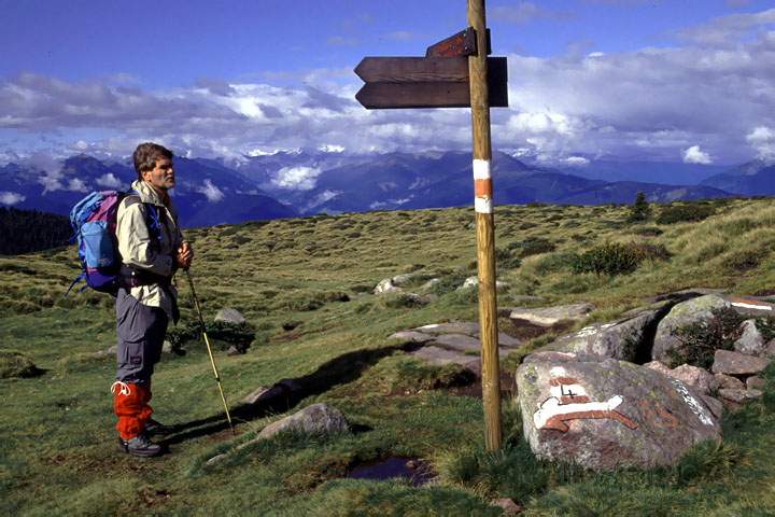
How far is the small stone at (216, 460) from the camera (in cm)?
687.9
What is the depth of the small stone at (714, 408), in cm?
705.1
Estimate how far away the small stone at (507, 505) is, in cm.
508.2
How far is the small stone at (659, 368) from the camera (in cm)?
875.8
